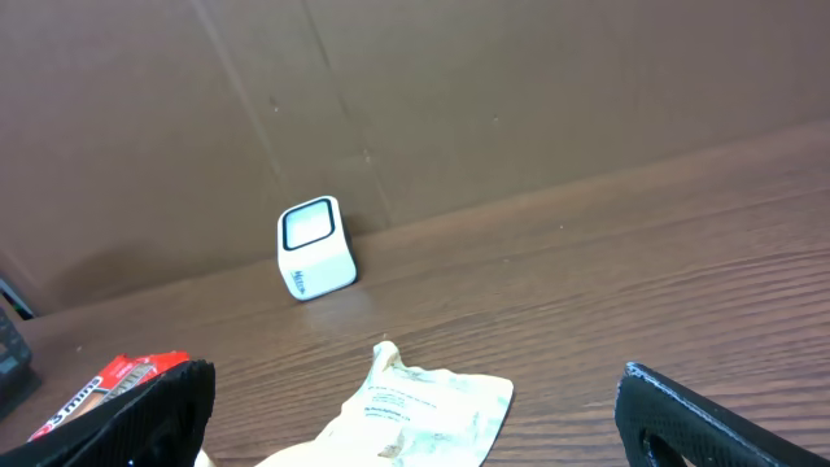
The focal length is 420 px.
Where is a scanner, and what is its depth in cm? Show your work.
Position in the image: (315, 247)
Opposite edges: (277, 261), (347, 237)
Size in pixels = sqrt((347 - 277)^2 + (261 - 237)^2) = 74 px
True size ≈ 9.3 cm
Distance from the camera = focal length * true size / size in pixels = 420 * 9.3 / 74 = 52.8 cm
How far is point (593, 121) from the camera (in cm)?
55.3
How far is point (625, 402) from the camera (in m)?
0.091
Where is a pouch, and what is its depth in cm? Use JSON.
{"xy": [415, 409], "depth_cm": 29.2}
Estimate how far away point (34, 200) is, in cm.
74.2
